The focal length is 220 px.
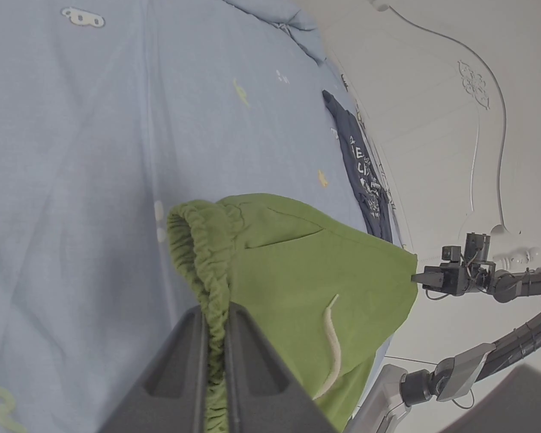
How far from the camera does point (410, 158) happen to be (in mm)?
901

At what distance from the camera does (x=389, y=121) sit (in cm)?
94.1

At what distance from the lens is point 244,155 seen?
0.888ft

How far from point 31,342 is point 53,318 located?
2.2cm

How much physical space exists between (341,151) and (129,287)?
59.8 centimetres

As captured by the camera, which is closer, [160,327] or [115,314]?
[115,314]

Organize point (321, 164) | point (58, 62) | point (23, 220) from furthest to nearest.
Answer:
point (321, 164) → point (58, 62) → point (23, 220)

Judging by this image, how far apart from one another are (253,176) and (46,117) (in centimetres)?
22.5

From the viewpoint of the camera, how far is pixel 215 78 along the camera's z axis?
0.881ft

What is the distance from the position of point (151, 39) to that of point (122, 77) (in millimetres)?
91

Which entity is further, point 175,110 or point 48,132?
point 175,110

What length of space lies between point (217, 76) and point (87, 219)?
0.262m

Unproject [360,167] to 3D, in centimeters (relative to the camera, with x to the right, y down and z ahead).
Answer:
(28.2, -14.3, 67.3)

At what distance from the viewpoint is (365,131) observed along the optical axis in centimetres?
100.7

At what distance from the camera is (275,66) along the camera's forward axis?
0.441 meters

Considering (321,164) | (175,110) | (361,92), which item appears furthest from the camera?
(361,92)

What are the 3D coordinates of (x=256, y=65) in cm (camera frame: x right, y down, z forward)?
(-1.3, -29.1, 37.5)

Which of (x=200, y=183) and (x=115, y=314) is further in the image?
(x=200, y=183)

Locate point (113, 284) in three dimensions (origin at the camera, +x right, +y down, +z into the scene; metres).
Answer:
(-0.105, 0.050, 0.124)

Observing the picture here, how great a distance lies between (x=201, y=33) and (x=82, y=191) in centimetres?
32.1

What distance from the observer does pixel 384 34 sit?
33.98 inches

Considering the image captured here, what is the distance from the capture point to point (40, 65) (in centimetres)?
9.3

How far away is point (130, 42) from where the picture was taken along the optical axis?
0.169 meters
